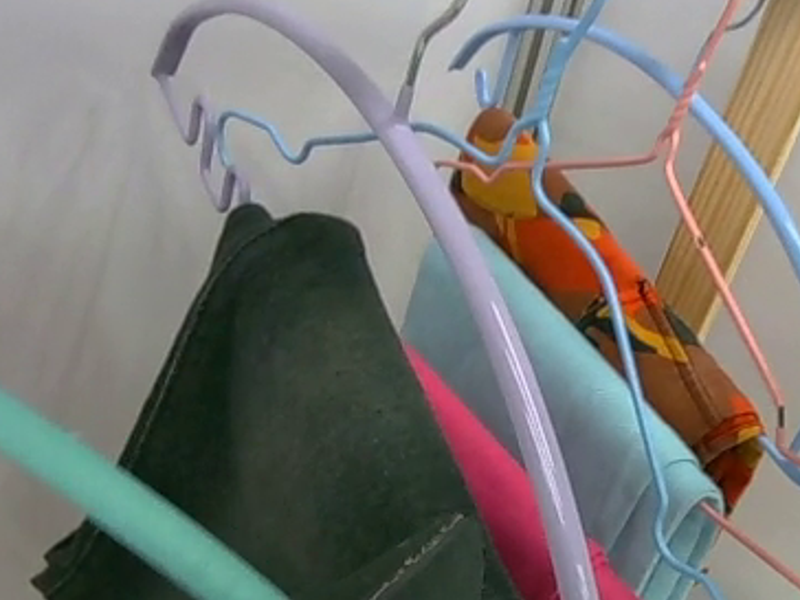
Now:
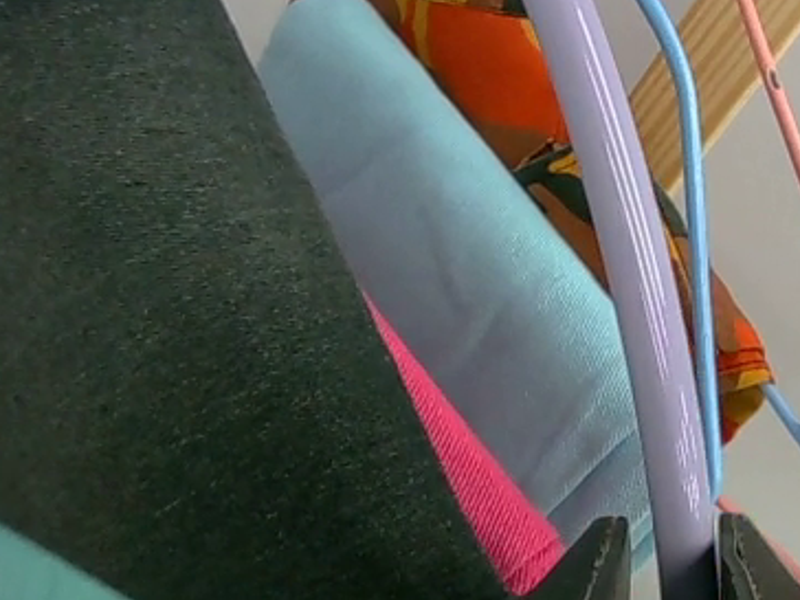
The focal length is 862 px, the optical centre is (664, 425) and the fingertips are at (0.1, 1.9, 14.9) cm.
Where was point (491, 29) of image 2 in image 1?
[553, 230]
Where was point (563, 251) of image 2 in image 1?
[605, 370]
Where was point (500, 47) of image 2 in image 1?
[560, 240]
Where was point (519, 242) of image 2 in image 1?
[576, 369]
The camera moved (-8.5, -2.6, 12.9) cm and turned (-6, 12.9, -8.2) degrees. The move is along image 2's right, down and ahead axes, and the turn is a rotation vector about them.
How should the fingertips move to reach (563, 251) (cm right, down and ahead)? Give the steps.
In image 1: (605, 370)
Lens distortion: small
Corrected for the turn = (605, 370) rotated by (6, -12.9, 8.2) degrees = (418, 251)
Shift in x = 418 − 563 = -145 px
Pixels from centre = 418 − 664 = -246 px
Depth = (focal length × move right − pixels from centre × move ahead) ÷ shift = (862 × (-8.5) − (-246) × 12.9) ÷ (-145) = (-7327 − (-3173.4)) ÷ (-145) = -4153.6 ÷ (-145) = 28.6 cm
Right of the camera = (x − centre x) × depth ÷ focal length = (563 − 664) × 28.6 ÷ 862 = -3.4 cm
Down from the camera = (y − centre y) × depth ÷ focal length = (251 − 425) × 28.6 ÷ 862 = -5.8 cm
From the fingertips = (right, down, depth) − fingertips = (-3.4, -5.8, 28.6) − (0.1, 1.9, 14.9) = (-3.5, -7.7, 13.7) cm
Is that point where the fingertips would close? no
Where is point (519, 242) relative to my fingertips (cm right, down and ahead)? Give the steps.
In image 1: (576, 369)
Lens distortion: small
Corrected for the turn = (576, 369) rotated by (6, -12.9, 8.2) degrees = (386, 245)
Shift in x = 386 − 519 = -133 px
Pixels from centre = 386 − 664 = -278 px
Depth = (focal length × move right − pixels from centre × move ahead) ÷ shift = (862 × (-8.5) − (-278) × 12.9) ÷ (-133) = (-7327 − (-3586.2)) ÷ (-133) = -3740.8 ÷ (-133) = 28.1 cm
Right of the camera = (x − centre x) × depth ÷ focal length = (519 − 664) × 28.1 ÷ 862 = -4.7 cm
Down from the camera = (y − centre y) × depth ÷ focal length = (242 − 425) × 28.1 ÷ 862 = -6.0 cm
From the fingertips = (right, down, depth) − fingertips = (-4.7, -6.0, 28.1) − (0.1, 1.9, 14.9) = (-4.8, -7.9, 13.2) cm
Is that point where the fingertips would close? no
